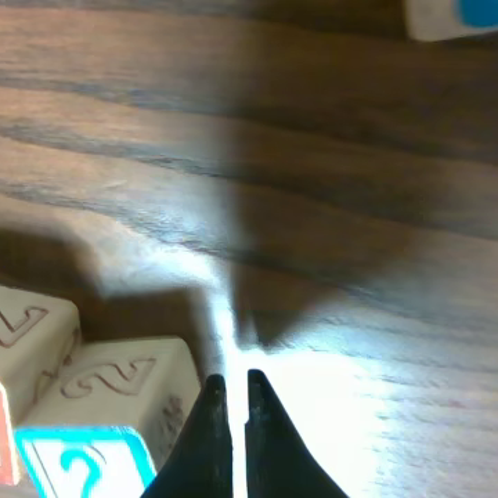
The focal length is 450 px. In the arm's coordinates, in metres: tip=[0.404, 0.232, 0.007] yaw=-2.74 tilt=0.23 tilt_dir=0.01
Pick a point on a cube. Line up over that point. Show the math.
Cube: at (98, 430)
Where the gripper would land: (235, 369)
Error right in the picture ≈ -0.021 m
Error up in the picture ≈ 0.004 m
Picture right, in the arm's axes = (cos(yaw), sin(yaw)) = (cos(-2.74), sin(-2.74)) = (-0.920, -0.391)
Picture up, in the arm's axes = (-sin(yaw), cos(yaw)) = (0.391, -0.920)
Move = error right × picture right + error up × picture up = -0.021 × (-0.920, -0.391) + 0.004 × (0.391, -0.920) = (0.021, 0.005) m
Target = tip + move = (0.404, 0.232) + (0.021, 0.005) = (0.425, 0.237) m
Length of the move = √(0.021² + 0.005²) = 0.022 m
Lined up to begin with (within 0.02 m)? 0.022 ≥ 0.02, so no
